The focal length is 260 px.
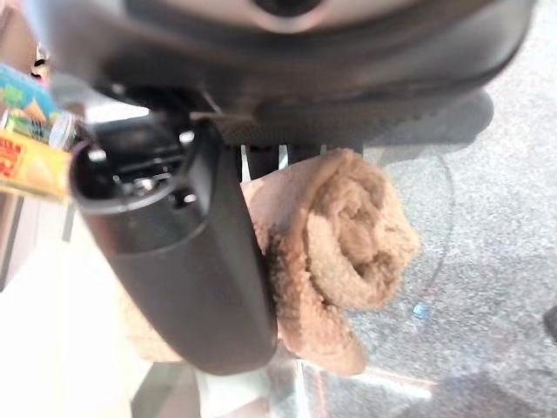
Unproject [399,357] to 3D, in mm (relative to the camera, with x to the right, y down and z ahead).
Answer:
(216, 247, 463)

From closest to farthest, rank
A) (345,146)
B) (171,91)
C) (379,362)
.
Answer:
(171,91), (345,146), (379,362)

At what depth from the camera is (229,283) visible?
75 millimetres

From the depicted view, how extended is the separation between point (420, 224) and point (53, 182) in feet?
2.022

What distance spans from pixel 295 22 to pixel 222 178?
0.122 feet

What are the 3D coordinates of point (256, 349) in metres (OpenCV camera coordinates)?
(-0.007, 0.043, 0.086)

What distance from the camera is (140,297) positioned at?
70 mm

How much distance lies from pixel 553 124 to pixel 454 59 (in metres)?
0.560

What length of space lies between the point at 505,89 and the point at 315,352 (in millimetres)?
604

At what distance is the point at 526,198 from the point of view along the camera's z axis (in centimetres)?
41.6

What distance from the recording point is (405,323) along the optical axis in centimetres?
47.2

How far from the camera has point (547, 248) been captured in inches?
15.45

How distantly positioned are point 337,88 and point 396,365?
0.536m

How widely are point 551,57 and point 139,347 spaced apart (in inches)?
27.37

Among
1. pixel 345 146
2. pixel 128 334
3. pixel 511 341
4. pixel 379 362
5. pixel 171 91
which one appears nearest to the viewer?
pixel 171 91

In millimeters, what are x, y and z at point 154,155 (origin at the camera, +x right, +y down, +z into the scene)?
(-29, -15, 64)

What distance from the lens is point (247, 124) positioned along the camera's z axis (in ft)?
0.225

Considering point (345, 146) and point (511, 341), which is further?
point (511, 341)

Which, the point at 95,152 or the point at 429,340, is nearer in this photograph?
the point at 95,152

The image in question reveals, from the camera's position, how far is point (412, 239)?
0.094 m

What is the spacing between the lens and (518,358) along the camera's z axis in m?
0.382

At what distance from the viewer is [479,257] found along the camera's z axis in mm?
438
